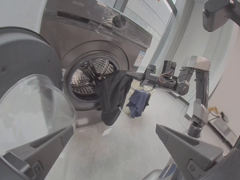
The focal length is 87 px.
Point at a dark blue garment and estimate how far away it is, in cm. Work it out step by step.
Location: (138, 101)
Opposite edges: (130, 114), (145, 91)
Apparent span = √((145 - 130)² + (114 - 91)²) = 27 px
Actual span ≈ 28.5 cm
Distance from the camera = focal length × actual span / apparent span = 87 × 28.5 / 27 = 91.8 cm
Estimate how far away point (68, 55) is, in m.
0.32
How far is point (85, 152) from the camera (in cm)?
50.7
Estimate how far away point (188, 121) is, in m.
1.29
